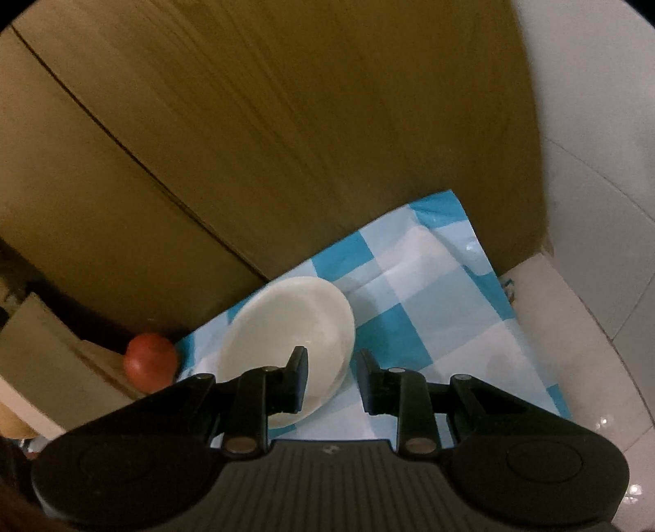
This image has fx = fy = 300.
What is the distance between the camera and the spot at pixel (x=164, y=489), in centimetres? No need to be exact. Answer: 4 centimetres.
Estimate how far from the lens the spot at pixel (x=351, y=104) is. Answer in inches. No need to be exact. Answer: 8 inches.
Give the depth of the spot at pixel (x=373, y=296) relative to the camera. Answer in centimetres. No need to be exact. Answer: 24 centimetres.
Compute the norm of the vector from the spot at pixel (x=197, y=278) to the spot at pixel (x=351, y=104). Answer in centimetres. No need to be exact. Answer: 22 centimetres.
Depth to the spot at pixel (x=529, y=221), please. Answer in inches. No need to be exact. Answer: 14 inches.
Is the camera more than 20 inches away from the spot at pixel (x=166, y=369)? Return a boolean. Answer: False
